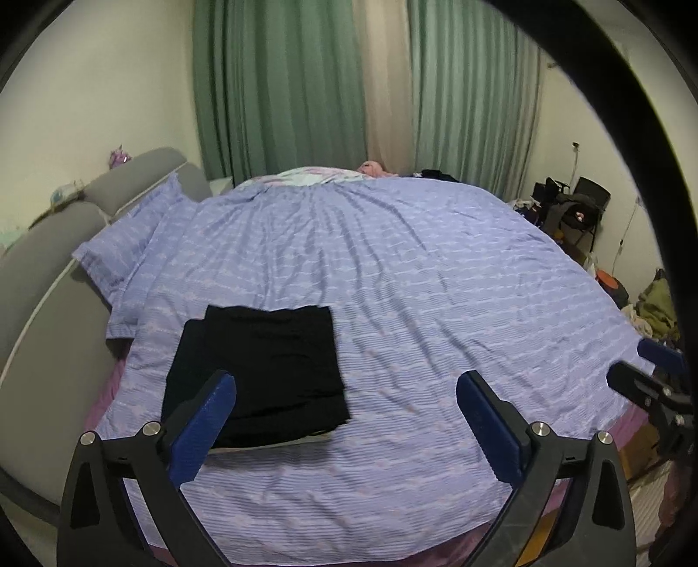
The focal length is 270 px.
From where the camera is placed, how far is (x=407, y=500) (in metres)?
0.344

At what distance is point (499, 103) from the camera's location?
5.887 ft

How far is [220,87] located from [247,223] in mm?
1620

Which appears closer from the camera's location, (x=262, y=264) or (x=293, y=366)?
(x=293, y=366)

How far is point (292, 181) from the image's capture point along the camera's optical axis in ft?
5.320

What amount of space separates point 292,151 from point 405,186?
3.726ft

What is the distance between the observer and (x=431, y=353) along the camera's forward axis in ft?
1.892

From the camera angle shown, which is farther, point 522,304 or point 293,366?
point 522,304

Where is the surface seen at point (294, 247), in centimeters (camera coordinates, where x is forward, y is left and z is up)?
(89.7, 17.4, 16.3)

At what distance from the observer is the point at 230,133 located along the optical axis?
69.65 inches

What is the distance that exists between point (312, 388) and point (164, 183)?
112.3 cm

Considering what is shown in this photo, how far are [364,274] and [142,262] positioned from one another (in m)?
0.709

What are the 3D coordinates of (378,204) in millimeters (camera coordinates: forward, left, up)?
(1209, -154, 430)

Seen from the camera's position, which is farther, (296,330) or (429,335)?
(429,335)

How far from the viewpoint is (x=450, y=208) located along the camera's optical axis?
121.8 cm

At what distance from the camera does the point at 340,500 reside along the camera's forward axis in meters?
0.345

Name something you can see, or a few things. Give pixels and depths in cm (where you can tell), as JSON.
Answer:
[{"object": "big bed", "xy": [436, 284], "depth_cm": 75.0}, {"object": "grey headboard", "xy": [53, 271]}]

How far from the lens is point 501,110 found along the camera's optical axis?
1.837 m
